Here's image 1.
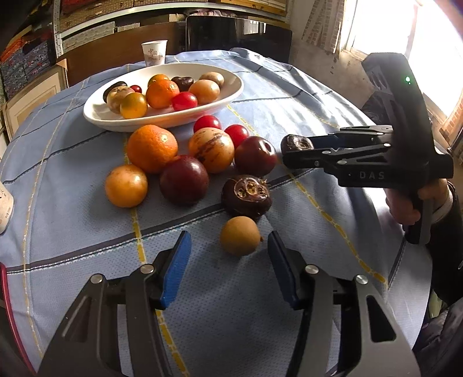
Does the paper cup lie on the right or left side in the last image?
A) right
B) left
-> B
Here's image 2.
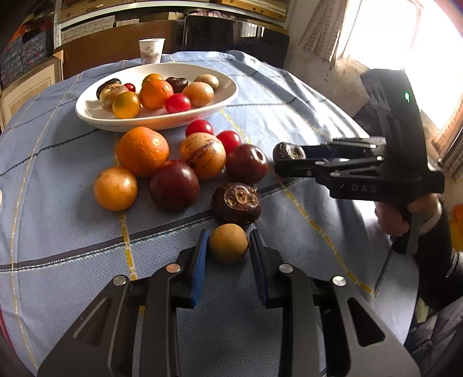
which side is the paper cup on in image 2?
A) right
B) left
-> B
